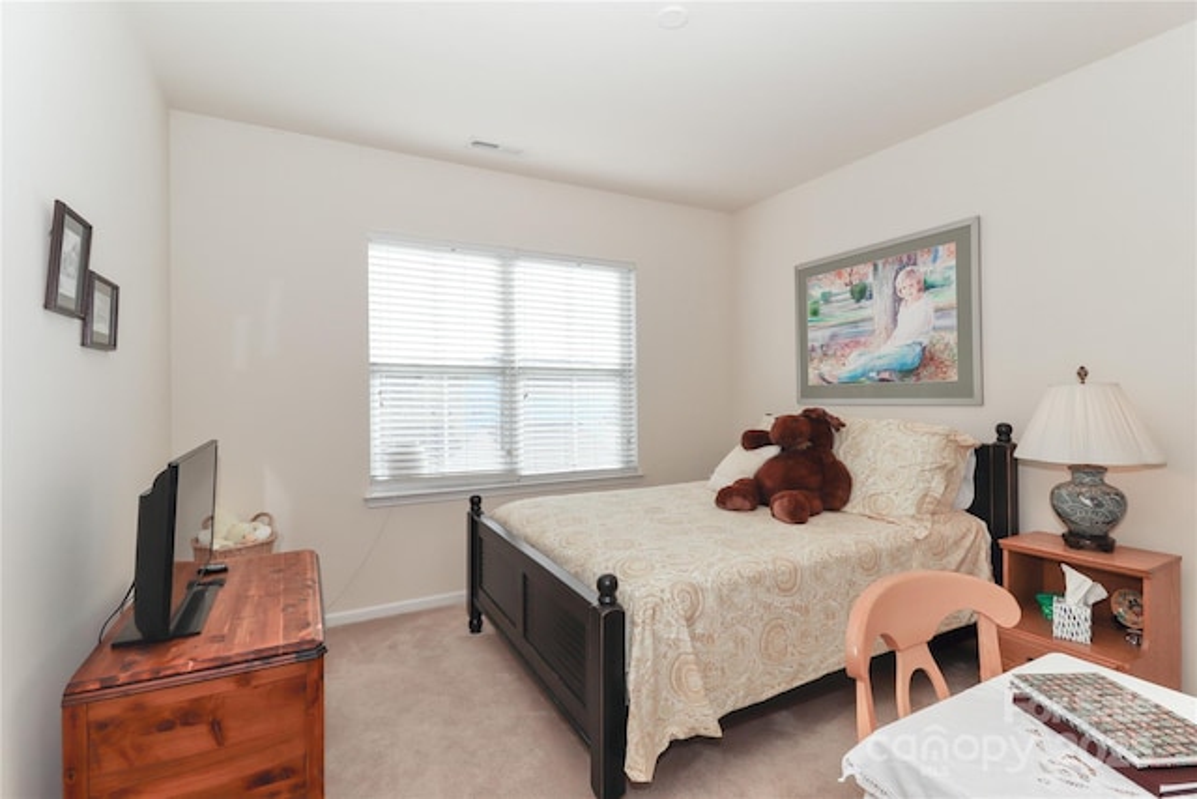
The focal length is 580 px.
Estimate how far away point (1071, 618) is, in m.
2.20
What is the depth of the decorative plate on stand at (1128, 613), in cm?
222.7
